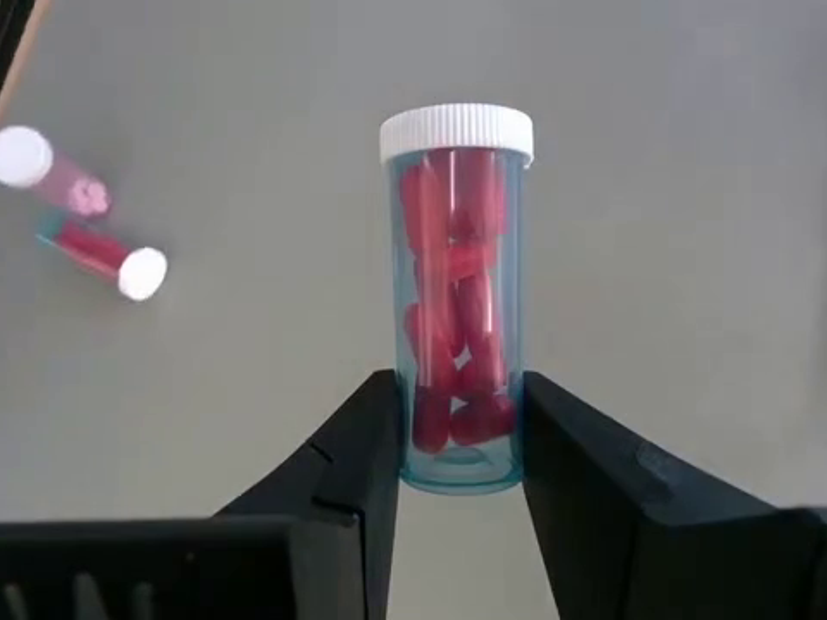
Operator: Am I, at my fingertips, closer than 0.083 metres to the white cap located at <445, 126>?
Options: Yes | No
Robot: Yes
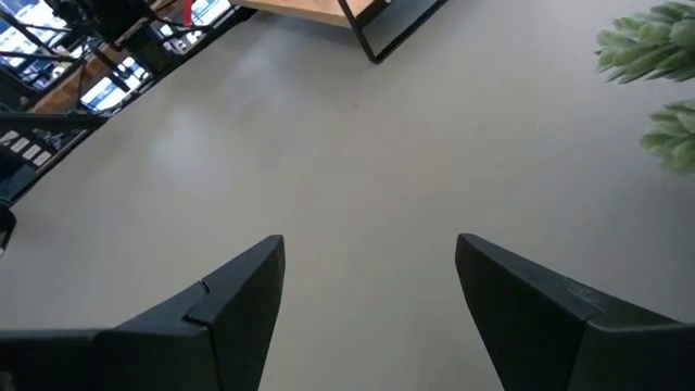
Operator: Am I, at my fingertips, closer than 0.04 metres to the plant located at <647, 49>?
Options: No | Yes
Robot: No
